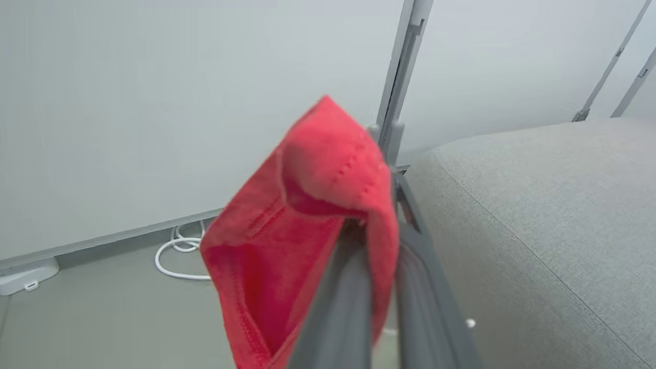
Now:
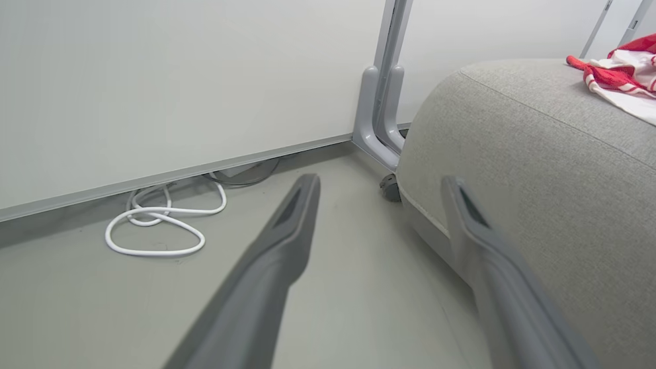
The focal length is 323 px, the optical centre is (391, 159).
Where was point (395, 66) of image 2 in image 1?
[396, 123]
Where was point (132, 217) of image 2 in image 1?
[175, 244]
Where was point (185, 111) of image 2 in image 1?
[219, 169]
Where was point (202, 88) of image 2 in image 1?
[233, 152]
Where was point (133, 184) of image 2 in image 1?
[179, 221]
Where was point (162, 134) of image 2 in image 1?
[201, 186]
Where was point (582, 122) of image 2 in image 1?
[511, 220]
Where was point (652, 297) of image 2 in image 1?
[541, 368]
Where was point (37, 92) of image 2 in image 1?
[114, 163]
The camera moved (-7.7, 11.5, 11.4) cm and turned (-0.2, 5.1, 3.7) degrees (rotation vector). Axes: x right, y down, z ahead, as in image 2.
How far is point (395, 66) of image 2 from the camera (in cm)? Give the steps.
Same point in image 1: (396, 123)
Lens distortion: small
Without the rotation = (396, 123) rotated by (0.2, -5.1, -3.7) degrees = (365, 122)
Disparity in y = 122 - 66 = 56 px
Pixels from centre = 122 - 159 = -37 px
Depth = (focal length * move down - pixels from centre * move ahead) / disparity = (323 * 11.5 - (-37) * 11.4) / 56 = (3714.5 - (-421.8)) / 56 = 4136.3 / 56 = 73.9 cm
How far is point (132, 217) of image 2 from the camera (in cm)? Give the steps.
Same point in image 1: (175, 244)
Lens distortion: too large to triangulate
Depth ~ 52.9 cm
